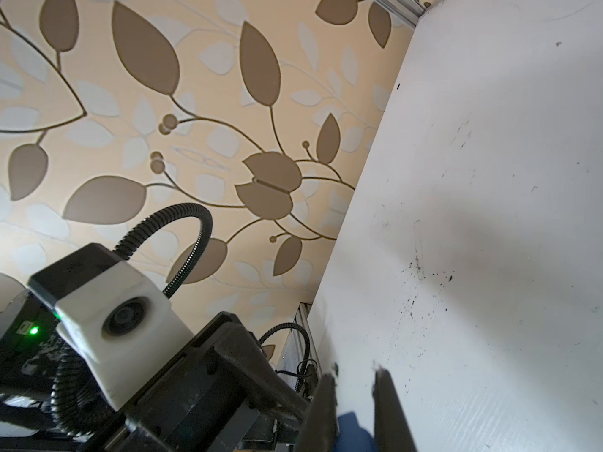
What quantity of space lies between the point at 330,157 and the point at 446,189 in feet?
1.318

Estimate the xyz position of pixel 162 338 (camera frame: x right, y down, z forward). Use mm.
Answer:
(-79, 62, 186)

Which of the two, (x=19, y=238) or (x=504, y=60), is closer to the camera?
(x=504, y=60)

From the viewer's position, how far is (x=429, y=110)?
0.439 meters

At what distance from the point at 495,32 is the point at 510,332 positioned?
1.168 feet

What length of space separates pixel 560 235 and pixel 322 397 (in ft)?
0.758

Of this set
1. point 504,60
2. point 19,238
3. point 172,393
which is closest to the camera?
point 172,393

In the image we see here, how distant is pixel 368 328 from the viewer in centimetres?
42.9

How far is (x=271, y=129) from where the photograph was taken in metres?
0.674

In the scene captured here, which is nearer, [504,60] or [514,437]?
[514,437]

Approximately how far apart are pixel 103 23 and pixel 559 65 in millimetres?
730

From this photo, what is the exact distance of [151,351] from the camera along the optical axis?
0.602 ft

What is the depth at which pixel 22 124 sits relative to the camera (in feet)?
2.047

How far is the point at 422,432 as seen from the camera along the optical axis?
0.893 ft

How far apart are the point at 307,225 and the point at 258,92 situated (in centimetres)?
30.9

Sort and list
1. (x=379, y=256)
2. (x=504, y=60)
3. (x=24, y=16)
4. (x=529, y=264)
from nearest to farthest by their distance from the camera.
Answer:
(x=529, y=264) < (x=504, y=60) < (x=379, y=256) < (x=24, y=16)

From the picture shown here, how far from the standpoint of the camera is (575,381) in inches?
6.27

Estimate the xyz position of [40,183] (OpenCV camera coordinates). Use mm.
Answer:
(-489, -77, 651)

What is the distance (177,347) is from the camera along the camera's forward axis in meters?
0.202

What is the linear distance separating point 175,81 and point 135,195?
0.238 metres

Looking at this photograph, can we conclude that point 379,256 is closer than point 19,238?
Yes

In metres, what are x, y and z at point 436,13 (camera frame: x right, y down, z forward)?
(0.266, -0.393, 0.519)

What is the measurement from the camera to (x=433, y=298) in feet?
1.015
